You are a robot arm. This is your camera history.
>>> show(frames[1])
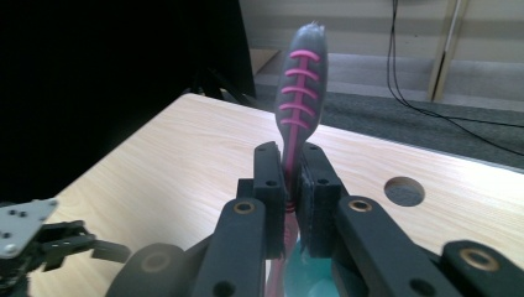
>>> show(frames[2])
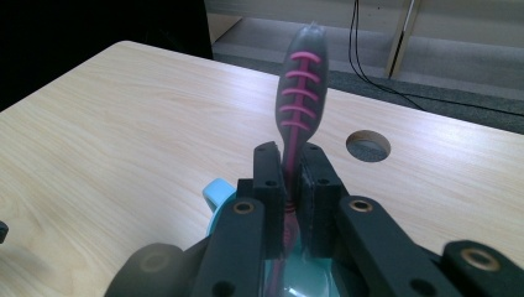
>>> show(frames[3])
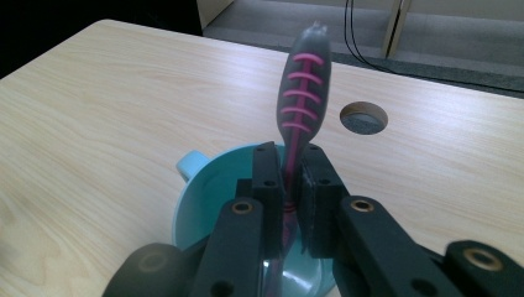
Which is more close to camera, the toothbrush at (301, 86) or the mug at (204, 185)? the toothbrush
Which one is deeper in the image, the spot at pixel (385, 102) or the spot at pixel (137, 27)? the spot at pixel (137, 27)
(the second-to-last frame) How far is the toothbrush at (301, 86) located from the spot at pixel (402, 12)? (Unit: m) about 1.376 m
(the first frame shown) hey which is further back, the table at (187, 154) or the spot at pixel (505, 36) the spot at pixel (505, 36)
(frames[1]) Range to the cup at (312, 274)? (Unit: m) about 0.286 m
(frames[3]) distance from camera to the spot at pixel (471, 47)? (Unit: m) about 1.326 m
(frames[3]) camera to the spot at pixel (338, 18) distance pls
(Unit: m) about 1.659 m
